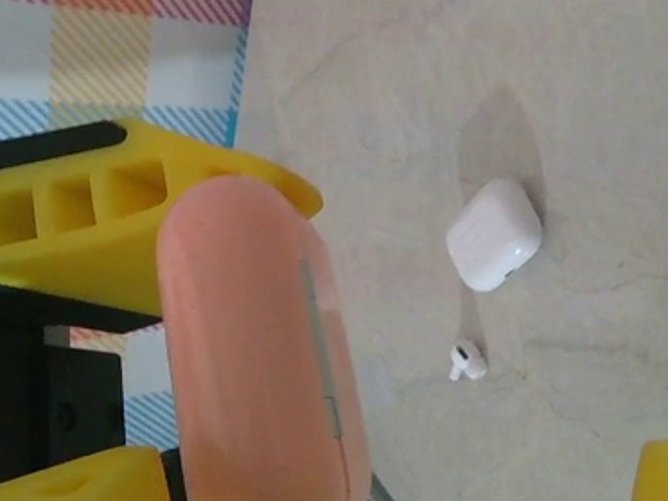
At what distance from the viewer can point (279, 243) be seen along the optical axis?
108mm

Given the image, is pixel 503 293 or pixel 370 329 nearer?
pixel 503 293

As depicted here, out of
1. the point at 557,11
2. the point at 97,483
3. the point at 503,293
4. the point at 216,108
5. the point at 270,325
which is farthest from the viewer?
the point at 216,108

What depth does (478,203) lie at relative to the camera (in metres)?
0.358

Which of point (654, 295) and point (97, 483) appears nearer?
point (97, 483)

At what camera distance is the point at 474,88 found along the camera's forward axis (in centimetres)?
38.4

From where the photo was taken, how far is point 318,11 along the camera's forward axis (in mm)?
537

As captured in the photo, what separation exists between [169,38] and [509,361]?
479mm

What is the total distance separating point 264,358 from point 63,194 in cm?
5.7

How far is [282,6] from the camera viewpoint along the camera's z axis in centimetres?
59.0

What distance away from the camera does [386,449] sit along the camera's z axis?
487 millimetres

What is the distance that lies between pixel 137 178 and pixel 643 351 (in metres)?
0.245

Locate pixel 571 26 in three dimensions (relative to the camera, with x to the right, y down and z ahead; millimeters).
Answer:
(112, -106, 321)

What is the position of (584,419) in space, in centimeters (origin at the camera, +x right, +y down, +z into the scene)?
(11.9, 8.0, 33.1)

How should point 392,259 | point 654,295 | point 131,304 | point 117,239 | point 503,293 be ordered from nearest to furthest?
1. point 117,239
2. point 131,304
3. point 654,295
4. point 503,293
5. point 392,259

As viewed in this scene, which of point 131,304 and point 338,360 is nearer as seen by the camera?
point 338,360

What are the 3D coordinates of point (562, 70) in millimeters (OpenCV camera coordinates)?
(110, -86, 327)

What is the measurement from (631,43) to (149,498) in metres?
0.280

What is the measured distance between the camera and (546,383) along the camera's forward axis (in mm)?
351

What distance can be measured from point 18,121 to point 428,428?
0.464 metres

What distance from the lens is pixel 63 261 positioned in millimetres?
133

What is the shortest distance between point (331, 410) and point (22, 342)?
3.60 inches

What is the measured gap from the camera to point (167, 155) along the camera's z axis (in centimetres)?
13.1
